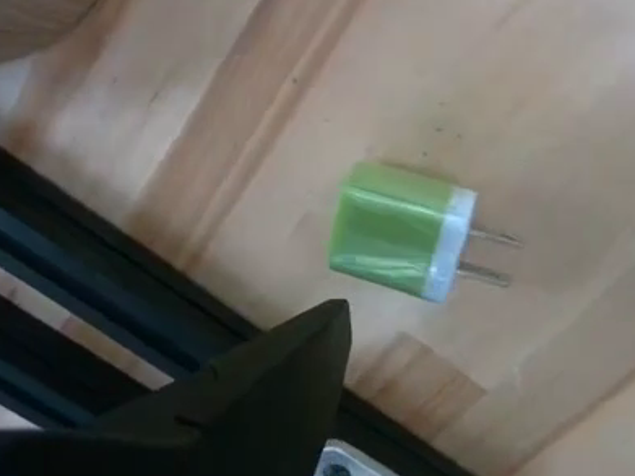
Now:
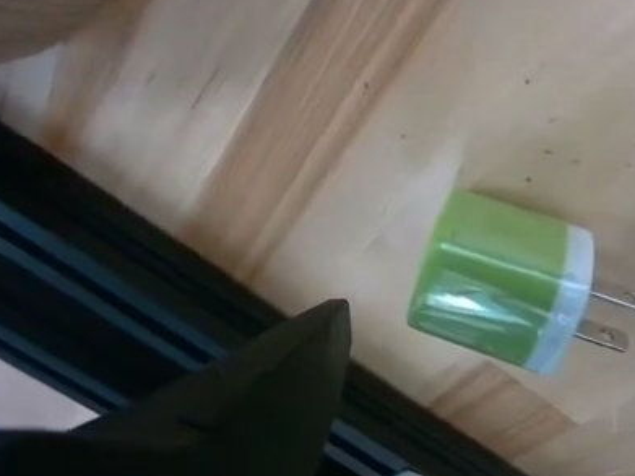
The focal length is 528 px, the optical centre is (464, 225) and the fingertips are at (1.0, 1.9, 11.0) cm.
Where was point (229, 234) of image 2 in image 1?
[173, 221]
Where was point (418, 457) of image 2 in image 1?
[344, 428]
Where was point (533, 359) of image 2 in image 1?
[427, 284]
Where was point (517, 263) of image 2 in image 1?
[410, 202]
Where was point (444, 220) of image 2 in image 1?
[354, 174]
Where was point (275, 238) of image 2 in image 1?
[215, 222]
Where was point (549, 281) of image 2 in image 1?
[436, 216]
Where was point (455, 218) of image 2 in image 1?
[361, 172]
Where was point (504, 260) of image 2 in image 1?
[400, 200]
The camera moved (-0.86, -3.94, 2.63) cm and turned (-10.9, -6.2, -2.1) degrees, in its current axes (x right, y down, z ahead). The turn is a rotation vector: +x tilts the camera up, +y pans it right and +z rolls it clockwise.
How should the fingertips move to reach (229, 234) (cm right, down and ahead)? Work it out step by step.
Same point in image 1: (173, 221)
Lens distortion: small
Without the rotation = (173, 221) rotated by (10.9, 6.2, 2.1) degrees = (241, 113)
Parallax in y = 113 - 234 = -121 px
Pixels from centre = 113 - 225 = -112 px
Depth = (focal length × move down - pixels from centre × move ahead) / parallax = (528 × (-3.94) - (-112) × 2.63) / (-121) = (-2080.32 - (-294.56)) / (-121) = -1785.76 / (-121) = 14.8 cm
Right of the camera = (x - centre x) × depth / focal length = (229 - 464) × 14.8 / 528 = -6.6 cm
Down from the camera = (y - centre y) × depth / focal length = (234 - 225) × 14.8 / 528 = 0.3 cm
Offset = (right, down, depth) - fingertips = (-6.6, 0.3, 14.8) - (1.0, 1.9, 11.0) = (-7.6, -1.6, 3.8) cm
Between the fingers? no
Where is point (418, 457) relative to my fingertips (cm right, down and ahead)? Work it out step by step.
Same point in image 1: (344, 428)
Lens distortion: small
Without the rotation = (344, 428) rotated by (10.9, 6.2, 2.1) degrees = (402, 314)
Parallax in y = 314 - 457 = -143 px
Pixels from centre = 314 - 225 = 89 px
Depth = (focal length × move down - pixels from centre × move ahead) / parallax = (528 × (-3.94) - 89 × 2.63) / (-143) = (-2080.32 - 234.07) / (-143) = -2314.39 / (-143) = 16.2 cm
Right of the camera = (x - centre x) × depth / focal length = (418 - 464) × 16.2 / 528 = -1.4 cm
Down from the camera = (y - centre y) × depth / focal length = (457 - 225) × 16.2 / 528 = 7.1 cm
Offset = (right, down, depth) - fingertips = (-1.4, 7.1, 16.2) - (1.0, 1.9, 11.0) = (-2.4, 5.2, 5.2) cm
Between the fingers? no
